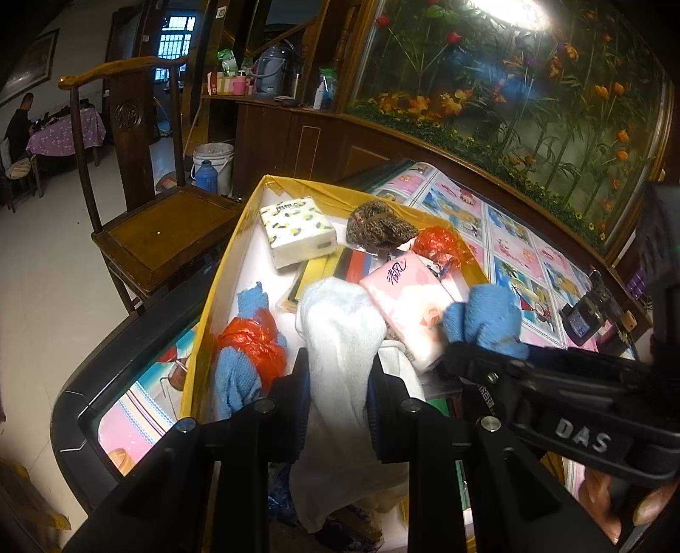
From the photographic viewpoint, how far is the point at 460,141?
3.683 feet

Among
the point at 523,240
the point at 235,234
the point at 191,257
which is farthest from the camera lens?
the point at 191,257

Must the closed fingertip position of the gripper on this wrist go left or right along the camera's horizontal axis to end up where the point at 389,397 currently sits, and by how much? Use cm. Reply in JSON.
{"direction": "right", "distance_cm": 1.8}

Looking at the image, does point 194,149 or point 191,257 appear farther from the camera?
point 194,149

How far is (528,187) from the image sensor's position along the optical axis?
104.8 centimetres

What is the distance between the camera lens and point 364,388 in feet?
0.314

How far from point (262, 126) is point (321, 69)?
51.1 cm

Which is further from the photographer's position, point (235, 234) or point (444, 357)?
point (235, 234)

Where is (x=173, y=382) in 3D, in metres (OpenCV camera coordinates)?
(-0.109, 0.063, 0.139)

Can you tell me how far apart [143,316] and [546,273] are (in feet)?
2.055

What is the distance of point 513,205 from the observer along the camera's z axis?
3.564ft

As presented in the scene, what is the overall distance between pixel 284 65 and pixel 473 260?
63.86 inches

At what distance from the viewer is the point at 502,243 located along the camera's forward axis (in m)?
0.435

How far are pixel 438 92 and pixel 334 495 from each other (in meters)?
1.504

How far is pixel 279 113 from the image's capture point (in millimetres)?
1213

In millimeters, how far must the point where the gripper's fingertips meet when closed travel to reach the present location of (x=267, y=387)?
44

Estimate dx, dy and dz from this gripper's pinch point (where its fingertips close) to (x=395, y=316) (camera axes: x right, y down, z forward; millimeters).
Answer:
(37, -15, 39)

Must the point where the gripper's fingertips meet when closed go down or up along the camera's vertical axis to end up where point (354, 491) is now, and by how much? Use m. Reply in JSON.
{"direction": "down", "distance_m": 0.054}

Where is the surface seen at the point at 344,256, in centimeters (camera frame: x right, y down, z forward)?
(0.5, -2.6, 23.0)

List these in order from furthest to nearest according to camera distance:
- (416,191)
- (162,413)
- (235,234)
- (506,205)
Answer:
(506,205), (416,191), (235,234), (162,413)

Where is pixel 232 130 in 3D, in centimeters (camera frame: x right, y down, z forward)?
(-82.2, -120.4, 163.6)

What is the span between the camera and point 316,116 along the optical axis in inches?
48.58

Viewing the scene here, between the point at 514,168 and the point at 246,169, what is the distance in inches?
63.64

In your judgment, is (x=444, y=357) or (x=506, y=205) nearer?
(x=444, y=357)

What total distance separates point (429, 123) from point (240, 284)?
1378mm

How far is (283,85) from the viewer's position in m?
1.222

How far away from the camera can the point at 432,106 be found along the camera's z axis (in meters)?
1.053
